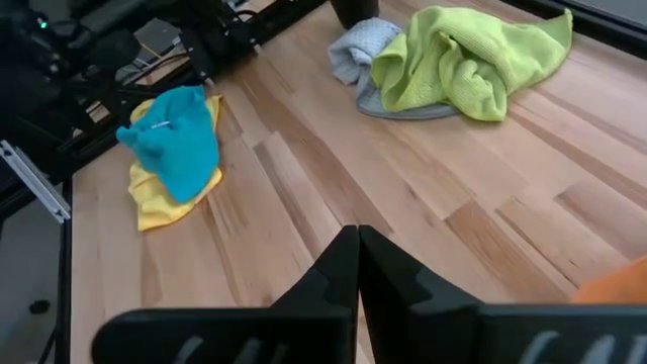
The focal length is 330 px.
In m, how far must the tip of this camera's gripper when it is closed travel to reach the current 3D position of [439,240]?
0.235

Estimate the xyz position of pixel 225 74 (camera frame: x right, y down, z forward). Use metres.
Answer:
(-0.190, -0.202, 0.602)

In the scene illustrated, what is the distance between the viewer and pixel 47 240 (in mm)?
524

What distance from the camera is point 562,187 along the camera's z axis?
307 millimetres

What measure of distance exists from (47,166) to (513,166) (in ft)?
2.368

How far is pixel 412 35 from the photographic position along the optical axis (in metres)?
0.399

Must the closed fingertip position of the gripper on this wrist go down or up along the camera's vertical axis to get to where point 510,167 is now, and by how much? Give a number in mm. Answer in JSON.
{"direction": "up", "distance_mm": 35}

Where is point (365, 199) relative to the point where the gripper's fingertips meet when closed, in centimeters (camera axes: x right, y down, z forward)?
(3.1, -0.1, 26.1)

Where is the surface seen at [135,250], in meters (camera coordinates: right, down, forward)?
(-0.265, 0.091, 0.446)

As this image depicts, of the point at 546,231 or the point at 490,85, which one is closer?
the point at 546,231

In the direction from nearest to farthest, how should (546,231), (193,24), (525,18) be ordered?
1. (546,231)
2. (525,18)
3. (193,24)

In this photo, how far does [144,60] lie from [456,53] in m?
0.685

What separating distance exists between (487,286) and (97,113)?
755 mm

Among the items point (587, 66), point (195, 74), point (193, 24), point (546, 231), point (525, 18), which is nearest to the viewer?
point (546, 231)

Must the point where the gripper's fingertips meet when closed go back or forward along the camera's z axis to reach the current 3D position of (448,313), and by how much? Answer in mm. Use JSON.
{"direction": "back", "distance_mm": 65}

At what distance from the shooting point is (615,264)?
26.3cm

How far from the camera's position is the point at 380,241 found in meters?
0.091

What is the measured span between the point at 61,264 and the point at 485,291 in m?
0.571

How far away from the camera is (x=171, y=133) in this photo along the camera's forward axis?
1.592 ft

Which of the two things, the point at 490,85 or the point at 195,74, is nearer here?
the point at 490,85

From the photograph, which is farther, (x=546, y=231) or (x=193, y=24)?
(x=193, y=24)

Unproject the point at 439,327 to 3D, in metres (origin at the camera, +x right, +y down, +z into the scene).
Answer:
(0.016, 0.020, 0.046)

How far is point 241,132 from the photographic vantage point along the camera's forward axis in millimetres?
501

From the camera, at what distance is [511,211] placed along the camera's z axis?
1.020ft

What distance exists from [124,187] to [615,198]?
0.631m

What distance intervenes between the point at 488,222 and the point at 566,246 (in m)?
0.064

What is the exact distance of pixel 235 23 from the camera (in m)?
0.599
